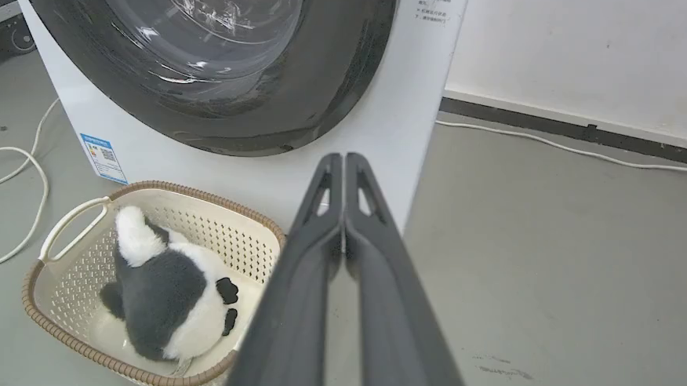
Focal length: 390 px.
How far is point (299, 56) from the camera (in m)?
0.409
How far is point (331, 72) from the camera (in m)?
0.397
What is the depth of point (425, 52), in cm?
39.3
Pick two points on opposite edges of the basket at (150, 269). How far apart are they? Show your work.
True size ≈ 25.6 cm
Endpoints: (109, 369), (185, 187)
Size in the image = √((185 − 109)² + (369 − 187)²) = 197 px
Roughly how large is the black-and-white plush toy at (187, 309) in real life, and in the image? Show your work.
True size ≈ 18.7 cm
Endpoints: (115, 267), (227, 333)
Size in the image = √((227 − 115)² + (333 − 267)²) = 130 px
